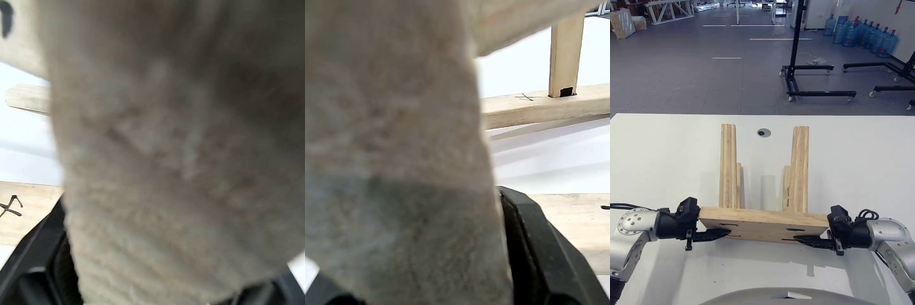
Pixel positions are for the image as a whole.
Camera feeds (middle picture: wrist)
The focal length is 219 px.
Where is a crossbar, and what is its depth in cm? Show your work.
Position in the image: (567, 46)
Opposite edges: (551, 54), (580, 55)
Size in pixels = sqrt((580 - 551)^2 + (55 - 54)^2) = 29 px
Physical size: about 2.9 cm
Depth = focal length * physical size / size in pixels = 219 * 2.9 / 29 = 21.9 cm
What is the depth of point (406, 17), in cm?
3.5
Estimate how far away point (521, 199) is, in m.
0.078
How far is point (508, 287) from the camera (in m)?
0.058
